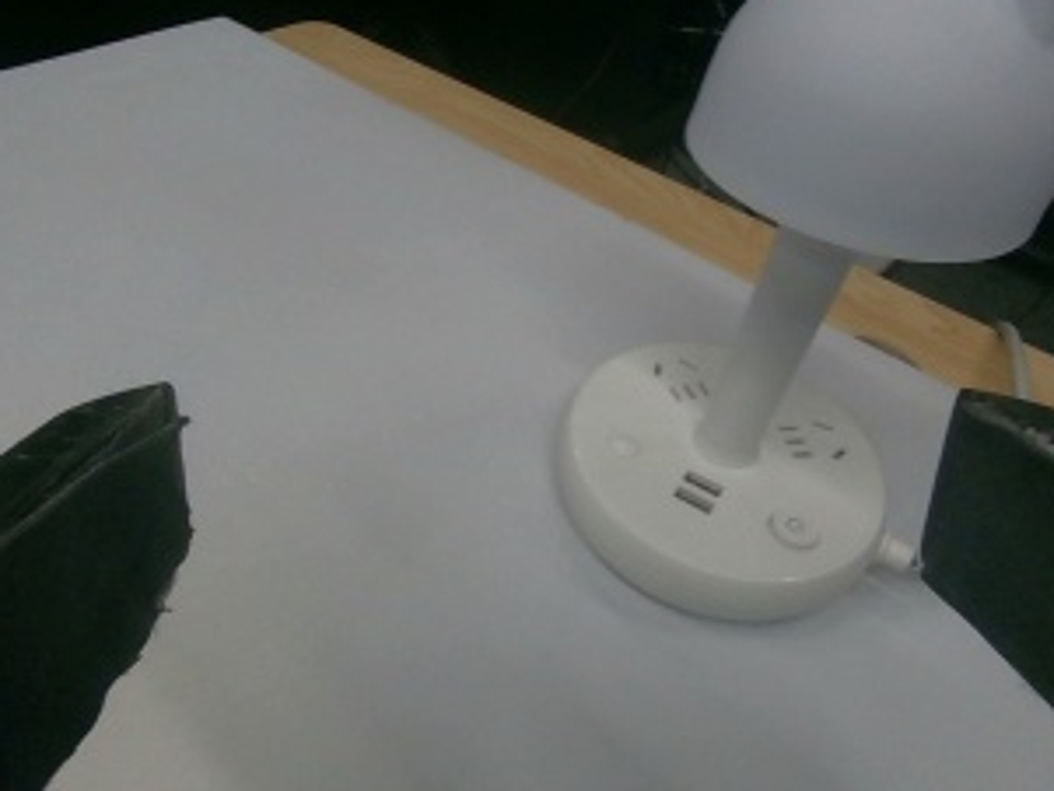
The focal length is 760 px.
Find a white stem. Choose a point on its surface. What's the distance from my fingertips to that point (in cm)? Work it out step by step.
Where the fingertips would meet: pixel (535, 414), depth ≈ 11.2 cm
White stem: pixel (807, 264), depth ≈ 21.6 cm
Ahead = object depth - fingertip depth = 21.6 - 11.2 = 10.4 cm
Right of the fingertips ≈ 8.6 cm
Down from the fingertips ≈ -3.7 cm
Straight-line distance = sqrt(ahead^2 + right^2 + down^2) = sqrt(10.4^2 + 8.6^2 + (-3.7)^2) = 14.0 cm
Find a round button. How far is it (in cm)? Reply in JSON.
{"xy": [793, 530], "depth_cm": 25.1}
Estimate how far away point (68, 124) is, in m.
0.467
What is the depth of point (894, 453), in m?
0.322
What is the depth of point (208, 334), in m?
0.343
